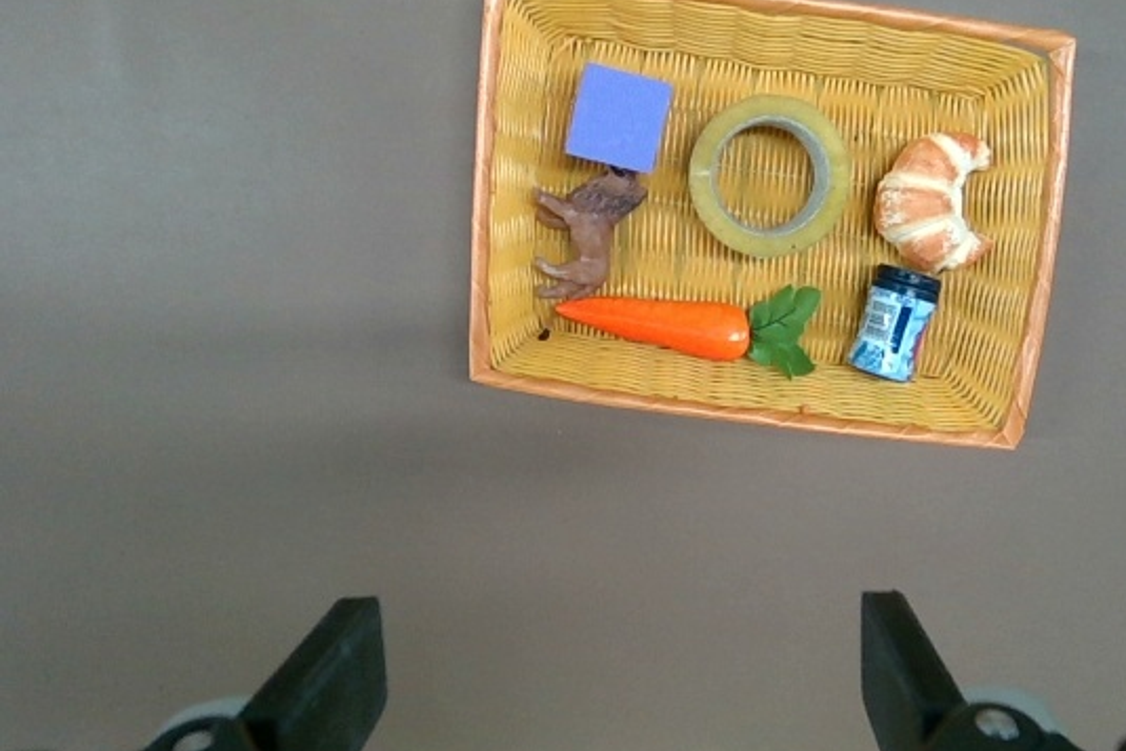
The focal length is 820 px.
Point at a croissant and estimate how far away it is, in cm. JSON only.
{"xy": [918, 200], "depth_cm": 56.5}
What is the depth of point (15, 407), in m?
0.629
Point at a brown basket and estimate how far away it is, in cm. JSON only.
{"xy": [895, 74], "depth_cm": 58.5}
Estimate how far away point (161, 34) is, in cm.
59.4
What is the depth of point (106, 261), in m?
0.615
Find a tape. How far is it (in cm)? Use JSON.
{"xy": [792, 116], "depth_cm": 55.8}
